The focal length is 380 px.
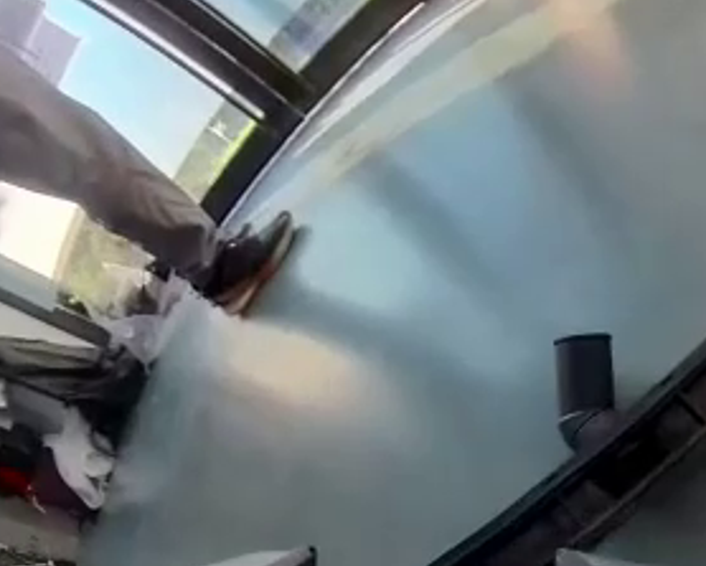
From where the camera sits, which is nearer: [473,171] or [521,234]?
[521,234]

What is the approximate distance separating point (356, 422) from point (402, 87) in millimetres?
834

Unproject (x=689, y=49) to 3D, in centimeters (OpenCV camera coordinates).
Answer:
(35.4, -29.0, 31.6)

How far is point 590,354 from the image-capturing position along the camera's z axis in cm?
20.0

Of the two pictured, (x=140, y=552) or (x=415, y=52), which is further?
(x=415, y=52)

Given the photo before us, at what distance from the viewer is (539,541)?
6.42 inches

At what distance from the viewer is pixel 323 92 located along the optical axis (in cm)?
159.7

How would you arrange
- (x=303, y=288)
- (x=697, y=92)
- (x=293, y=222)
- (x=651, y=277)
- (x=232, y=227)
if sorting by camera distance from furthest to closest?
(x=232, y=227), (x=293, y=222), (x=303, y=288), (x=697, y=92), (x=651, y=277)

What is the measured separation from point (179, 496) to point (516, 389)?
0.812 m

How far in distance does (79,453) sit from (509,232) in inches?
85.68

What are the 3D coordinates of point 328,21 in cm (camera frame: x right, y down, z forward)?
(-12.4, -102.6, 144.8)

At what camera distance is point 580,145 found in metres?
0.368

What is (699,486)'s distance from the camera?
5.53 inches

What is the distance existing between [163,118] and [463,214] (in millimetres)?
1628

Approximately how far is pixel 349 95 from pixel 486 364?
4.134 feet

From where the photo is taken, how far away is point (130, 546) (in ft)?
3.089

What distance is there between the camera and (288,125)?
1.653 m

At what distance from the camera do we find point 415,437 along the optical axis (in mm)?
333

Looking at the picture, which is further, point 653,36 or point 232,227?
point 232,227

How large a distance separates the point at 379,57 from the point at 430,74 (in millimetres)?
629

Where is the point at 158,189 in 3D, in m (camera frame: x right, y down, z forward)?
(-0.416, -0.209, 0.824)

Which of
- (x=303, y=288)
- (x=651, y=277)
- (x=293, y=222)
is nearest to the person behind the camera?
(x=651, y=277)

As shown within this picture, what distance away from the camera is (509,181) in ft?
1.402
